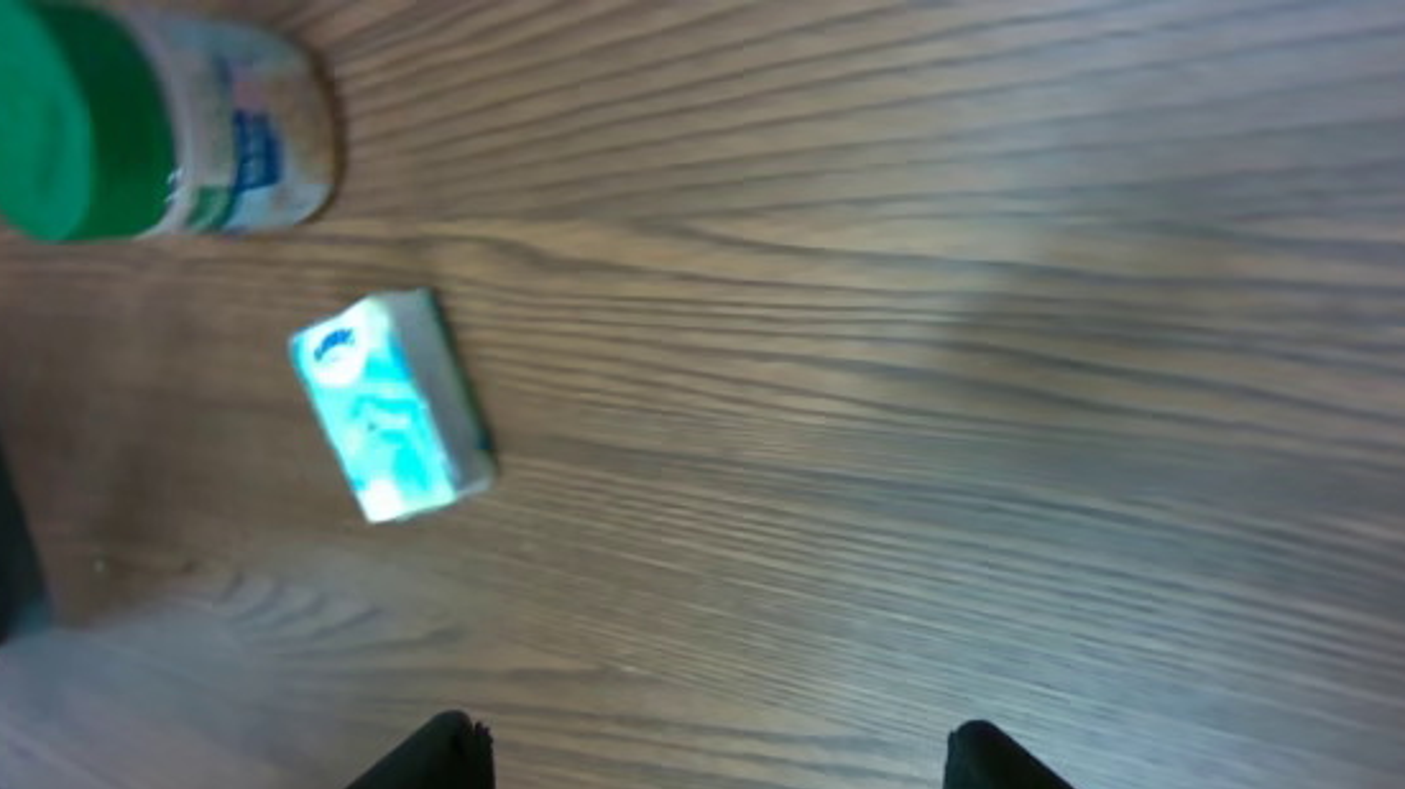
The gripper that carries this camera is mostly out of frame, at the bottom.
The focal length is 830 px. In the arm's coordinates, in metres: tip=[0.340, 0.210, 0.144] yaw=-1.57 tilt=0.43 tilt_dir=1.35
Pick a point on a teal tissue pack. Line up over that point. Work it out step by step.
Teal tissue pack: pixel (376, 366)
Spot straight below the gripper: (969, 417)
Error right in the picture ≈ -0.189 m
Error up in the picture ≈ 0.000 m
Picture right, in the arm's axes = (cos(yaw), sin(yaw)) = (cos(-1.57), sin(-1.57)) = (0.001, -1.000)
Picture up, in the arm's axes = (-sin(yaw), cos(yaw)) = (1.000, 0.001)
Move = error right × picture right + error up × picture up = -0.189 × (0.001, -1.000) + 0.000 × (1.000, 0.001) = (0.000, 0.189) m
New position = tip + move = (0.340, 0.210) + (0.000, 0.189) = (0.340, 0.399) m
Distance to move = √(0.000² + 0.189²) = 0.189 m
Already lined up (within 0.02 m)? 0.189 ≥ 0.02, so no
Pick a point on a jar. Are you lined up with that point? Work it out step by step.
Jar: pixel (139, 118)
Spot straight below the gripper: (969, 417)
Error right in the picture ≈ -0.221 m
Error up in the picture ≈ 0.076 m
Picture right, in the arm's axes = (cos(yaw), sin(yaw)) = (cos(-1.57), sin(-1.57)) = (0.001, -1.000)
Picture up, in the arm's axes = (-sin(yaw), cos(yaw)) = (1.000, 0.001)
Move = error right × picture right + error up × picture up = -0.221 × (0.001, -1.000) + 0.076 × (1.000, 0.001) = (0.076, 0.221) m
New position = tip + move = (0.340, 0.210) + (0.076, 0.221) = (0.416, 0.431) m
Distance to move = √(0.076² + 0.221²) = 0.234 m
Lined up (within 0.02 m)? 0.234 ≥ 0.02, so no
